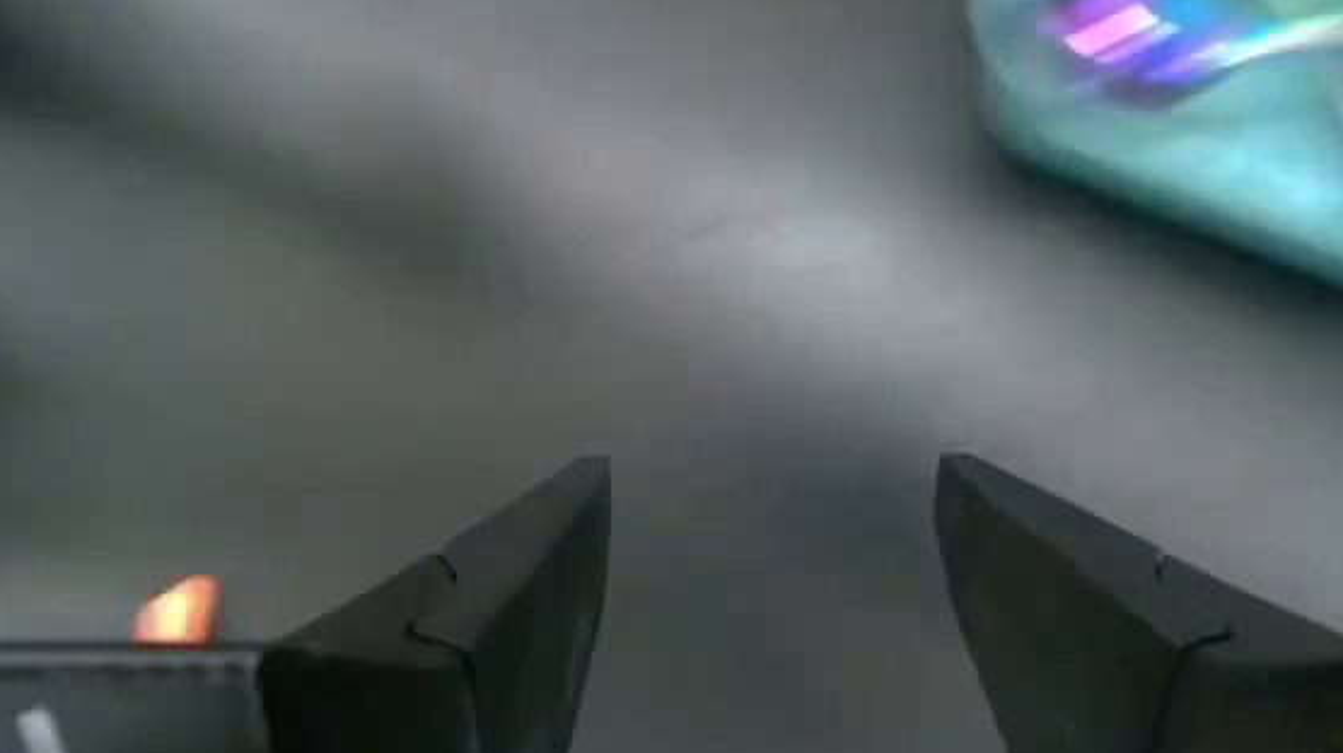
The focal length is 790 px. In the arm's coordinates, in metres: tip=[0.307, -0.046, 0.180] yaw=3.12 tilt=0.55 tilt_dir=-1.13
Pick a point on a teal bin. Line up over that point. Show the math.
Teal bin: pixel (1269, 85)
Where the gripper would land: (858, 472)
Gap right in the image ≈ 0.136 m
Gap up in the image ≈ 0.128 m
Image right, in the arm's axes = (cos(yaw), sin(yaw)) = (cos(3.12), sin(3.12)) = (-1.000, 0.022)
Image up, in the arm's axes = (-sin(yaw), cos(yaw)) = (-0.022, -1.000)
Move = gap right × image right + gap up × image up = 0.136 × (-1.000, 0.022) + 0.128 × (-0.022, -1.000) = (-0.139, -0.125) m
Goal = tip + move = (0.307, -0.046) + (-0.139, -0.125) = (0.168, -0.171) m
Length of the move = √((-0.139)² + (-0.125)²) = 0.187 m
Lined up to begin with (within 0.02 m)? 0.187 ≥ 0.02, so no
